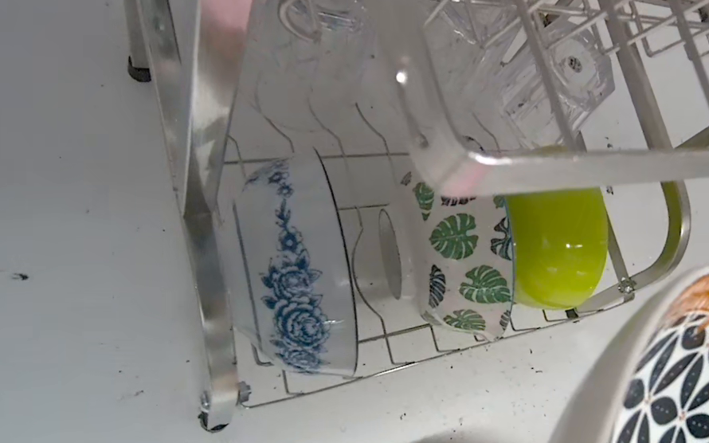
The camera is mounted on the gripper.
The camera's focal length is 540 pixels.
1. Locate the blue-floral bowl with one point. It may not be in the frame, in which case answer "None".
(290, 275)
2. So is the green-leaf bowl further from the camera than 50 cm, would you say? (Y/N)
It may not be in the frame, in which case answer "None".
N
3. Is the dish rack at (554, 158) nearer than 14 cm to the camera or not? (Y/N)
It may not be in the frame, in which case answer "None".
Y
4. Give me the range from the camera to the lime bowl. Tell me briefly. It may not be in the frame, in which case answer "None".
32.0 cm.
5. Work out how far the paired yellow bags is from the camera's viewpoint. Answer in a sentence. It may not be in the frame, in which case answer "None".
None
